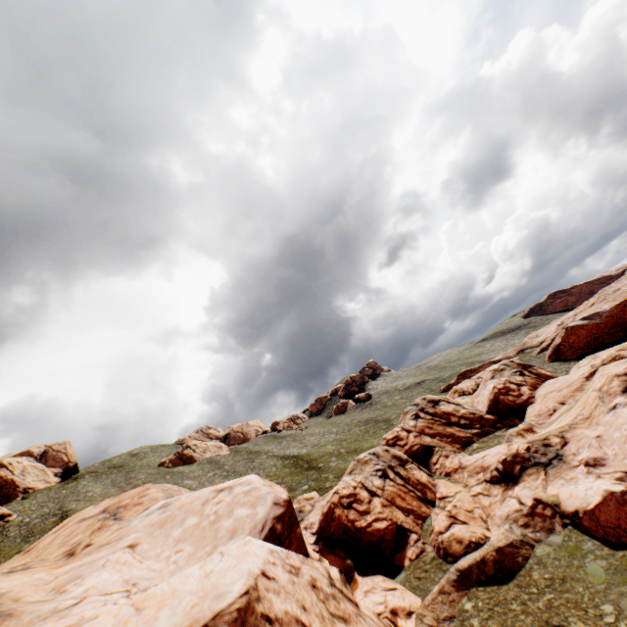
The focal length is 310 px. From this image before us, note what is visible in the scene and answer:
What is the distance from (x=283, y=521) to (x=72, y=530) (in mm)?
13528

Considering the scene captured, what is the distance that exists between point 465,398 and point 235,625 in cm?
6063

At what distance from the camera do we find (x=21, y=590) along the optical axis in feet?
38.6

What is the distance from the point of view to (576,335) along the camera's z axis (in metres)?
55.0

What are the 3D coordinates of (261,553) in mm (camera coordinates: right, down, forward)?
(-1533, 7008, 9172)

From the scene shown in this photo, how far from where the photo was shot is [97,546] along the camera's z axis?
15.0 metres

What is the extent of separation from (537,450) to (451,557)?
543 inches

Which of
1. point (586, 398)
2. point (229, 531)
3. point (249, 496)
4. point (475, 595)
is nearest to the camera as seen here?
point (229, 531)

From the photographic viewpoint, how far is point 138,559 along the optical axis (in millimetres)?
12727

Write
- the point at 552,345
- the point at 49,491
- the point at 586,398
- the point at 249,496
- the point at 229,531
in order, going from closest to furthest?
the point at 229,531, the point at 249,496, the point at 586,398, the point at 552,345, the point at 49,491

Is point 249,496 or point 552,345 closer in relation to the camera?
point 249,496

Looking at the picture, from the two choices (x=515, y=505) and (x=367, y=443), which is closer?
(x=515, y=505)

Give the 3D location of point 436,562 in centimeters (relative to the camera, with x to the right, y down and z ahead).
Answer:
(998, 2023, 2544)

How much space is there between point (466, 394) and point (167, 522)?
57.7 meters

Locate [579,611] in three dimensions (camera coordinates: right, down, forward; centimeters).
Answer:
(1482, 1662, 1747)

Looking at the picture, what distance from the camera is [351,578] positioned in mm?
25984

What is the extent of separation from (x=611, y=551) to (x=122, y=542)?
2840 cm

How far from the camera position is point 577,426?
30.1m

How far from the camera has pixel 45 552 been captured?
1652cm

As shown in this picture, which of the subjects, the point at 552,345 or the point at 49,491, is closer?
the point at 552,345

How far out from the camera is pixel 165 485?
838 inches

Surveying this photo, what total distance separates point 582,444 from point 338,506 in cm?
2279

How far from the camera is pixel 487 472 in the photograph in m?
32.2
